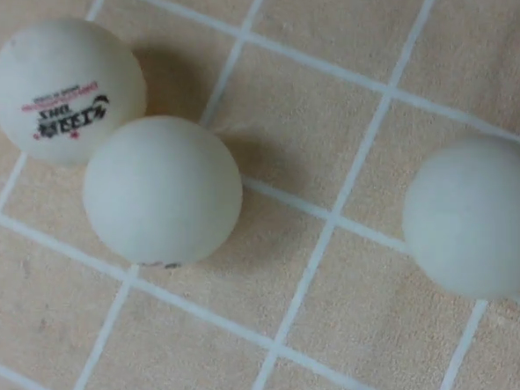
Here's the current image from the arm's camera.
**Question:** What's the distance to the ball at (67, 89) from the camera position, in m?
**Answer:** 0.202

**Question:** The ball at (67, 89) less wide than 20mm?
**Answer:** No.

